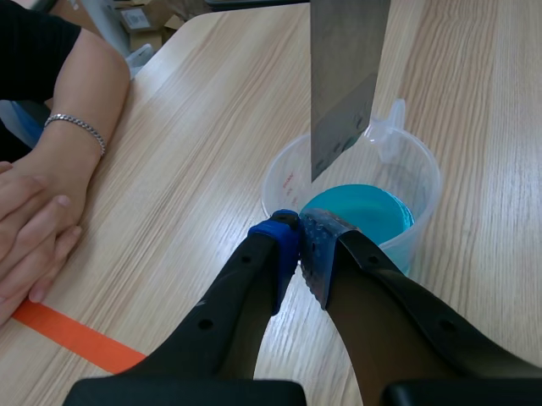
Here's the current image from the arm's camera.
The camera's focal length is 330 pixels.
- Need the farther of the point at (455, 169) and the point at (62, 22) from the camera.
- The farther one is the point at (62, 22).
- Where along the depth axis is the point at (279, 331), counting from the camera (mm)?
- The camera is 225 mm from the point at (279, 331).
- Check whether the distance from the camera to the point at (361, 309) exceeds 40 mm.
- yes
